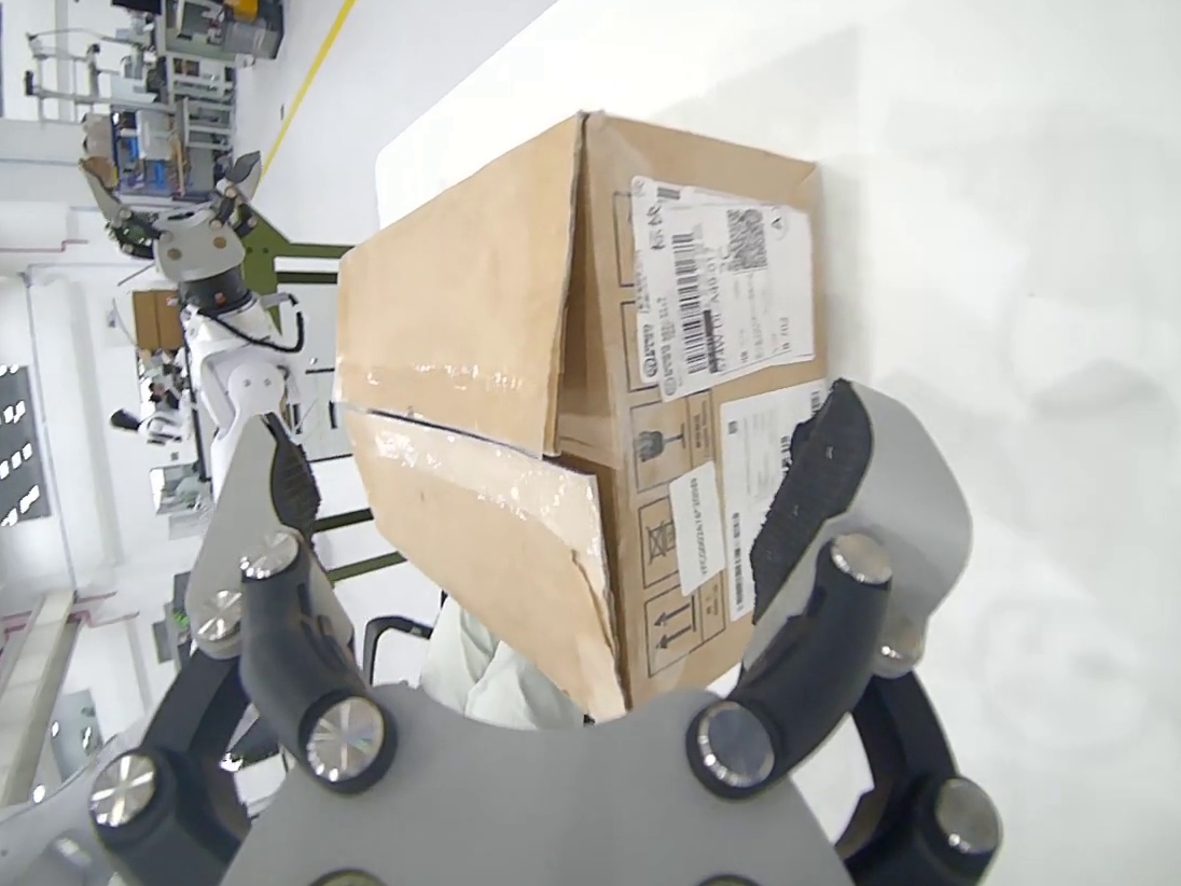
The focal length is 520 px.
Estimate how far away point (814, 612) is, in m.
0.070
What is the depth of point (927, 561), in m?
0.076
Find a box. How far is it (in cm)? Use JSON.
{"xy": [571, 430], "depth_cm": 20.3}
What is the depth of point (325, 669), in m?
0.066
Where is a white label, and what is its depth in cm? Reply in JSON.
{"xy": [724, 267], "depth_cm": 21.1}
